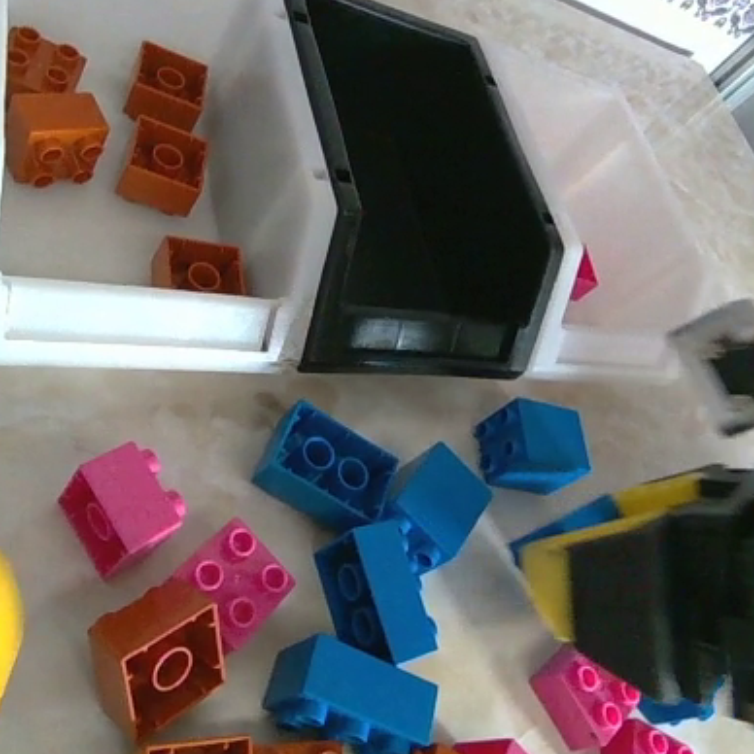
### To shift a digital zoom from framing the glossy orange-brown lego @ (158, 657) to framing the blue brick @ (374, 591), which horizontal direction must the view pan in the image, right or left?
right

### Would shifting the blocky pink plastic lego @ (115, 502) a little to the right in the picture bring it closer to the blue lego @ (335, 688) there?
yes

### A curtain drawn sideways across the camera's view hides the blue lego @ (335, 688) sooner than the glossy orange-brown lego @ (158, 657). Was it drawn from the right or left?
right

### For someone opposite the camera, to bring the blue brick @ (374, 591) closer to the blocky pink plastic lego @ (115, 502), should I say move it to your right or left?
right

